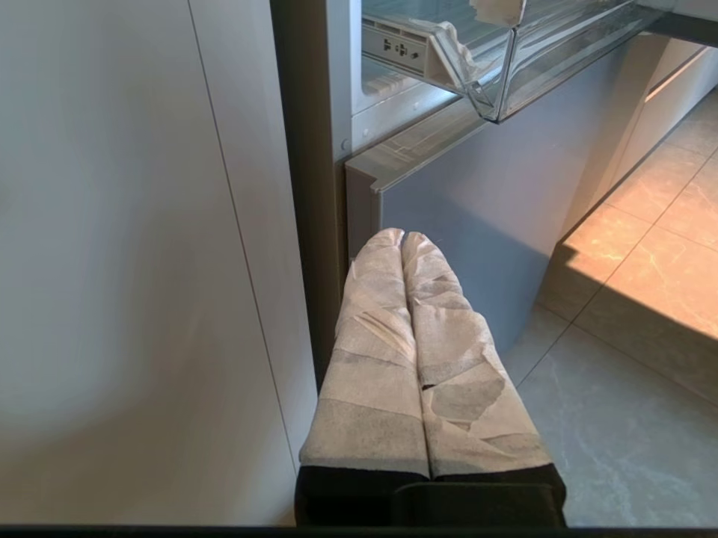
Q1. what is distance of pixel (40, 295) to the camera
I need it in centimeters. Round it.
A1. Approximately 33 cm.

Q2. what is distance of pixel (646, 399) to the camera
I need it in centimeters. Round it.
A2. Approximately 114 cm.

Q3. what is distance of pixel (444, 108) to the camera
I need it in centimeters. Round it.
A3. Approximately 55 cm.

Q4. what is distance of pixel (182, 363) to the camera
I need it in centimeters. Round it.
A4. Approximately 47 cm.

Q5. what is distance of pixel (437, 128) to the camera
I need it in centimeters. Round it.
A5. Approximately 51 cm.

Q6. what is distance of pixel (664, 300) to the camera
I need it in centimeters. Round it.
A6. Approximately 136 cm.

